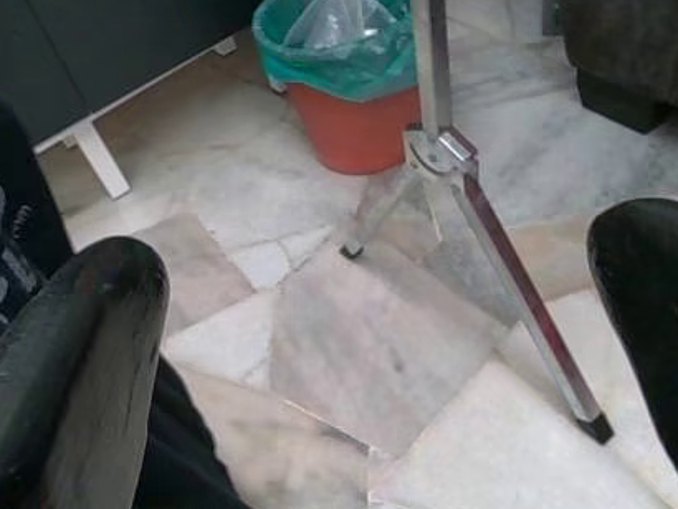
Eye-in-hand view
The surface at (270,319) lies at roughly 0.96 m from the camera.
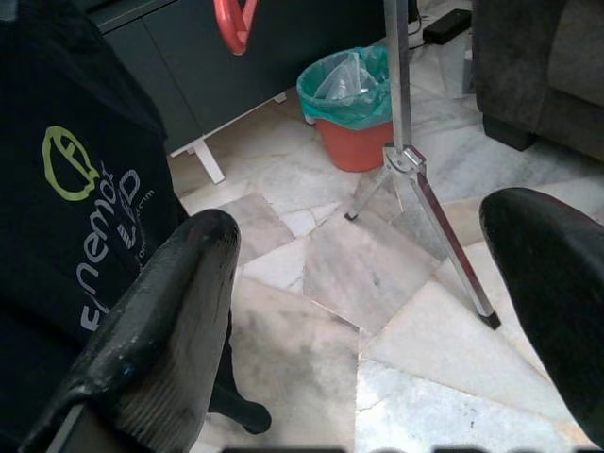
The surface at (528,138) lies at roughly 0.96 m from the camera.
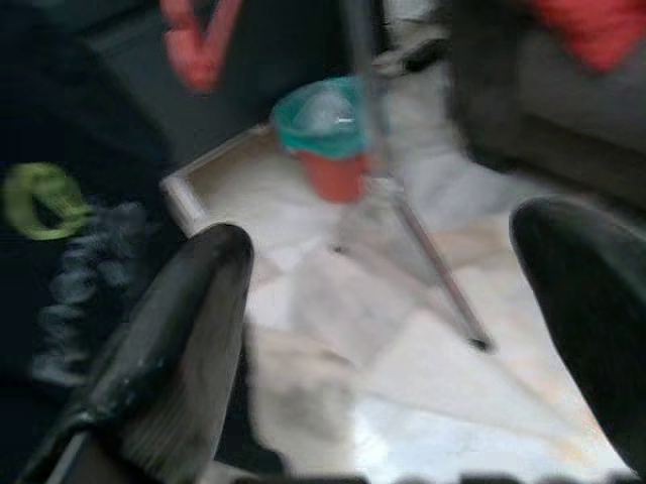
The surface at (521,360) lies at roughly 0.74 m from the camera.
